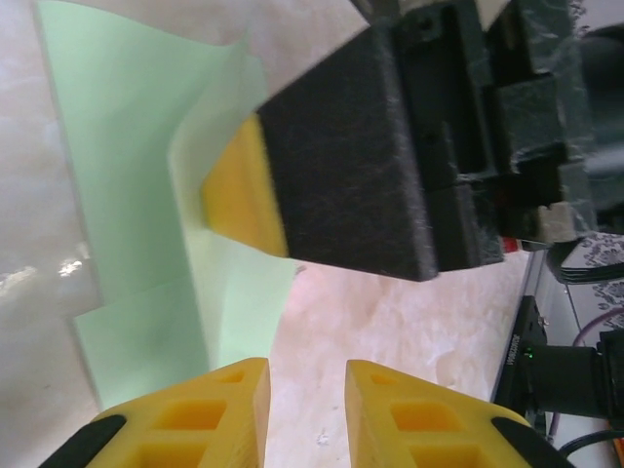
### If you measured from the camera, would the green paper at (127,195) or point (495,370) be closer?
The green paper at (127,195).

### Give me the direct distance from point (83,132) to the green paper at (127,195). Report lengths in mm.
~24 mm

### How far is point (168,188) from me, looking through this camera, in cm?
14 cm.

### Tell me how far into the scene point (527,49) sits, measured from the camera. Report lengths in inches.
About 3 in.

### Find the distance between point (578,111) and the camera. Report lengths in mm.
77 mm or so.

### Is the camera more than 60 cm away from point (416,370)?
no

